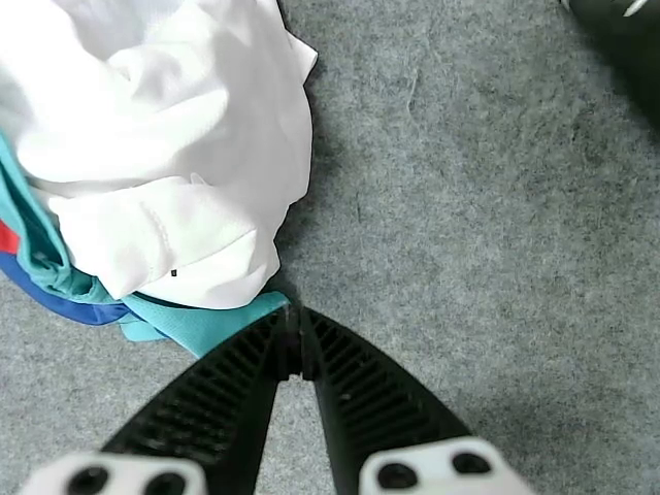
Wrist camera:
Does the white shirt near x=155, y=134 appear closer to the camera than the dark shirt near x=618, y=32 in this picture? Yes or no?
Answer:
Yes.
